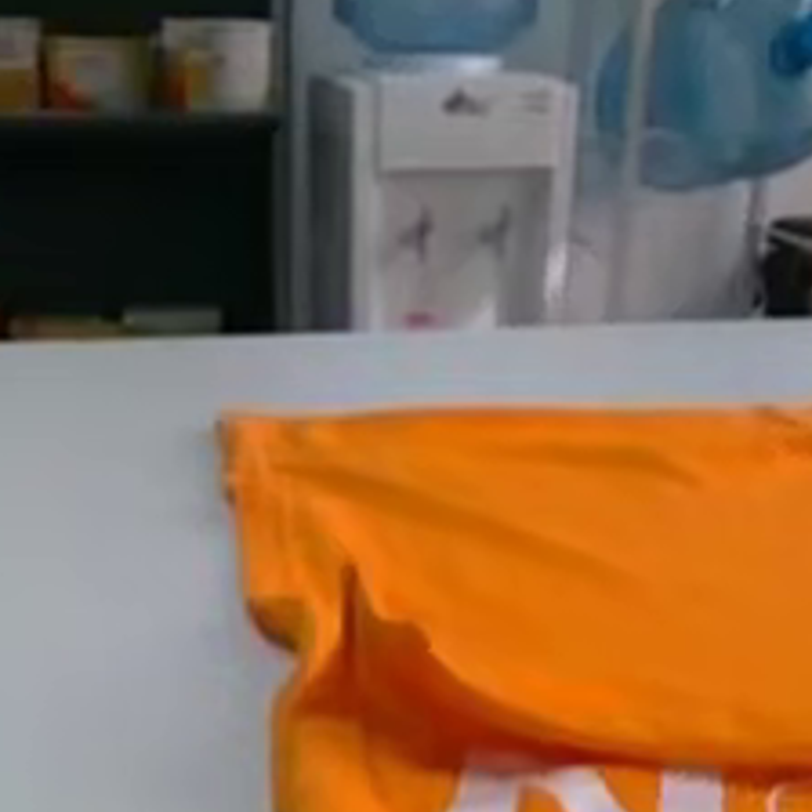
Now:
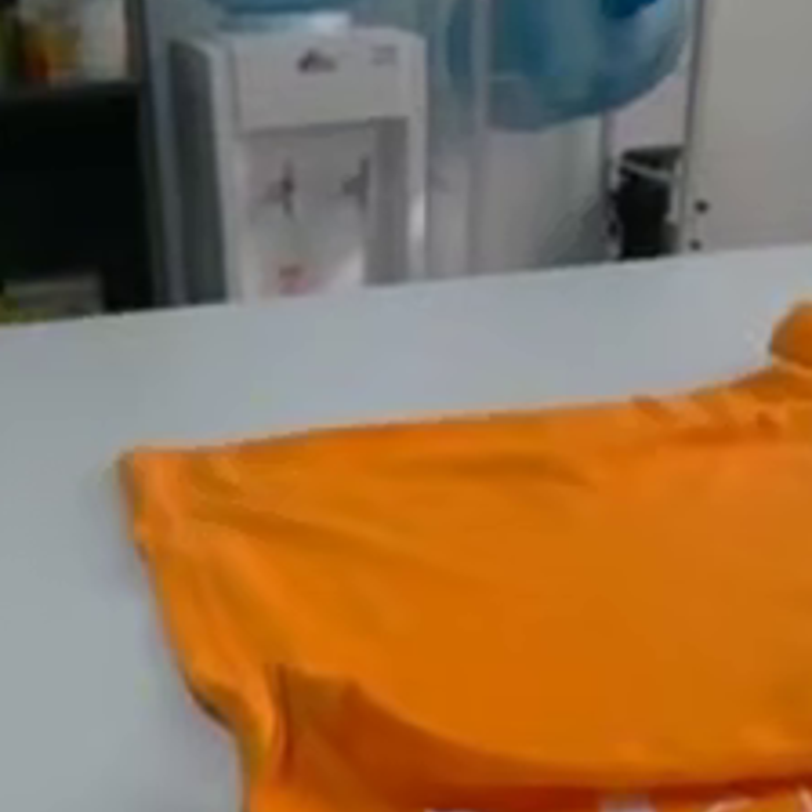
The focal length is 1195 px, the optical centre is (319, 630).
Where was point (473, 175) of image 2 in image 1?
[616, 234]
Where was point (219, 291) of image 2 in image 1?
[343, 326]
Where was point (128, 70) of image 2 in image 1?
[268, 102]
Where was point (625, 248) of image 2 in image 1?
[769, 312]
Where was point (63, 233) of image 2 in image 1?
[186, 266]
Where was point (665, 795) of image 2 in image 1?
moved
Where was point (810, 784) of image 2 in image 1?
moved
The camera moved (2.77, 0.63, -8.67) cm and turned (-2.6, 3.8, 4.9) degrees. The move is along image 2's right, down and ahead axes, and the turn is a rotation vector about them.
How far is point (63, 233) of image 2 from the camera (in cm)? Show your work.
Match in image 1: (186, 266)
Lens distortion: small
Without the rotation = (186, 266) rotated by (2.6, -3.8, -4.9) degrees = (69, 218)
Shift in y = 218 − 233 = -15 px
Pixels from centre = 218 − 630 = -412 px
Depth = (focal length × move down − pixels from centre × move ahead) ÷ shift = (1195 × 0.63 − (-412) × (-8.67)) ÷ (-15) = (752.85 − 3572.04) ÷ (-15) = -2819.19 ÷ (-15) = 187.9 cm
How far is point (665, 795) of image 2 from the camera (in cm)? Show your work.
Match in image 1: it moved, so can't triangulate
Estimated depth ≈ 30.5 cm
